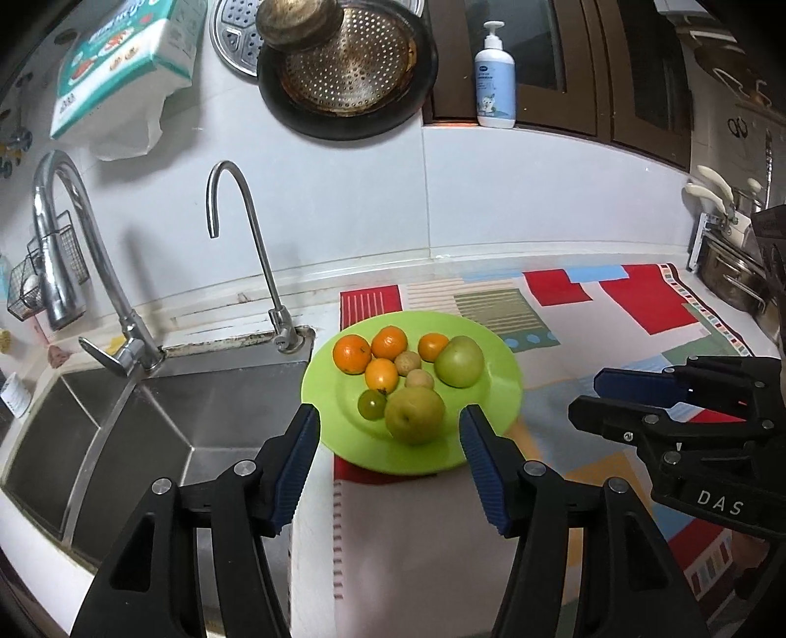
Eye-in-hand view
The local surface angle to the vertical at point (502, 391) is 73°.
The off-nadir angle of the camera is 55°.
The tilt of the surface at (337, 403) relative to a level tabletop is 20°.
